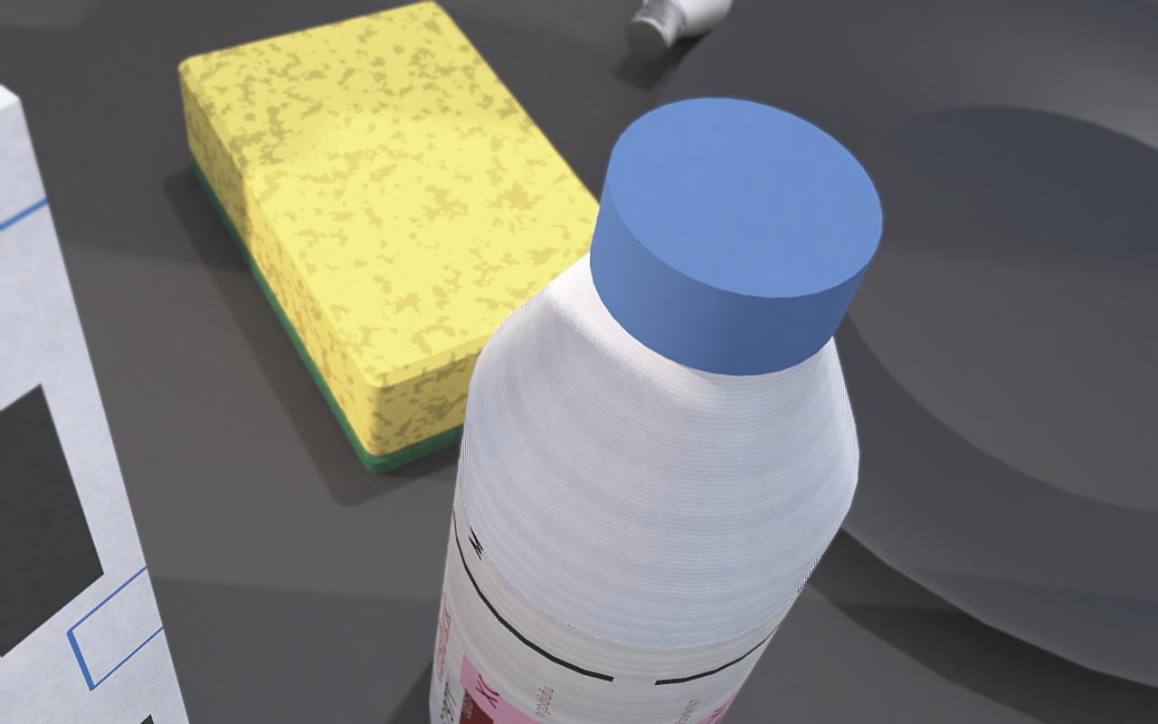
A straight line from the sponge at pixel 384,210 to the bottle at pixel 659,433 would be 0.143 meters long.
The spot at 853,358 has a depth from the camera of 0.296 meters.
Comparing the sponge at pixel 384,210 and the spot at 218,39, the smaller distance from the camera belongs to the sponge at pixel 384,210.
